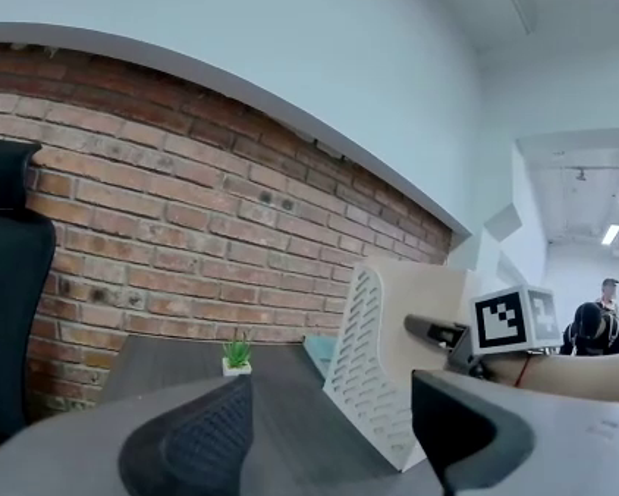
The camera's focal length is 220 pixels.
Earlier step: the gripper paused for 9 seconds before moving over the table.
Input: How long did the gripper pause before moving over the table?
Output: 9 seconds
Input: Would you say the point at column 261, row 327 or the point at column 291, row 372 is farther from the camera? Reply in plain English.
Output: As for the point at column 261, row 327 and the point at column 291, row 372, the farther away is the point at column 261, row 327.
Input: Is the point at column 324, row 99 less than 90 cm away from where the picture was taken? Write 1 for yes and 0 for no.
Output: 1
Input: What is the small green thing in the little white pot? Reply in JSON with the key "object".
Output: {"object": "plant"}
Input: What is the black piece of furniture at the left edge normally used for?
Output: Sitting on
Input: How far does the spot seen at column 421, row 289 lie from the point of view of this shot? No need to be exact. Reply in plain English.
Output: The spot seen at column 421, row 289 appears at a camera distance of 31 cm.
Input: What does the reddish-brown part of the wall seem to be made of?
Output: It seems to be made of bricks.
